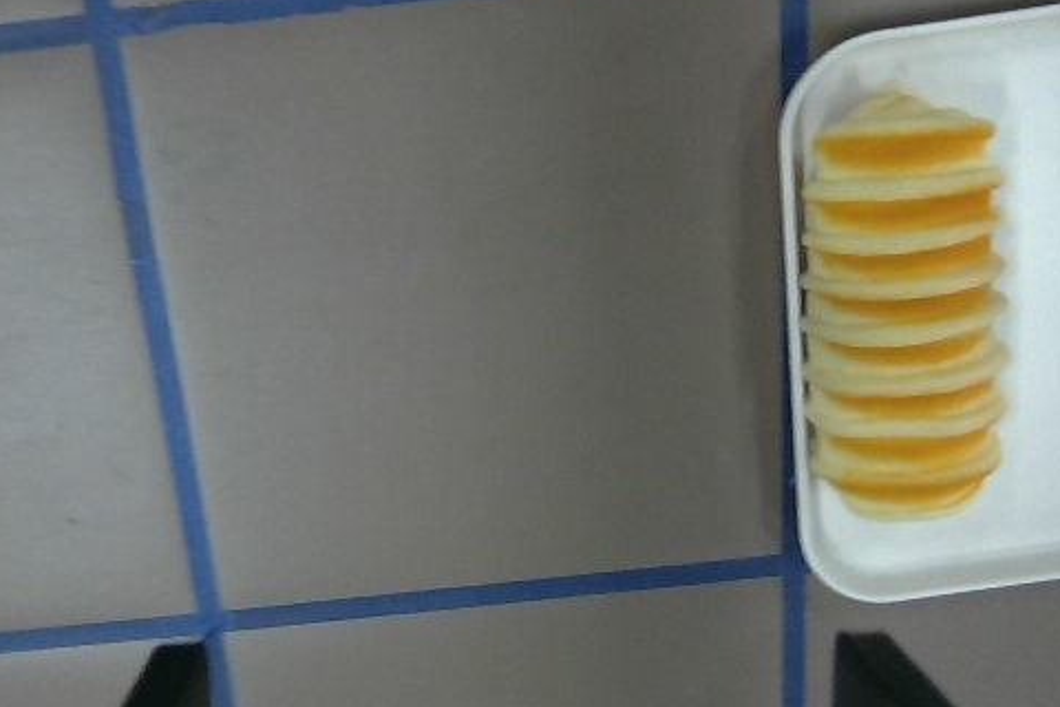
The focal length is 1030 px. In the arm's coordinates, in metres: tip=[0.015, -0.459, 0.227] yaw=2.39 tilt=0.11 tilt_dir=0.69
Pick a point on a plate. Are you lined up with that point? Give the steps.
Plate: at (1050, 71)
Spot straight below the gripper: (480, 311)
Gap right in the image: about 0.200 m
Gap up in the image: about 0.083 m
Image right, in the arm's axes = (cos(yaw), sin(yaw)) = (cos(2.39), sin(2.39)) = (-0.731, 0.683)
Image up, in the arm's axes = (-sin(yaw), cos(yaw)) = (-0.683, -0.731)
Move = gap right * image right + gap up * image up = 0.200 * (-0.731, 0.683) + 0.083 * (-0.683, -0.731) = (-0.203, 0.076) m
New position = tip + move = (0.015, -0.459) + (-0.203, 0.076) = (-0.188, -0.383) m
Length of the move = sqrt((-0.203)^2 + 0.076^2) = 0.217 m
Lined up (within 0.02 m)? 0.217 >= 0.02, so no
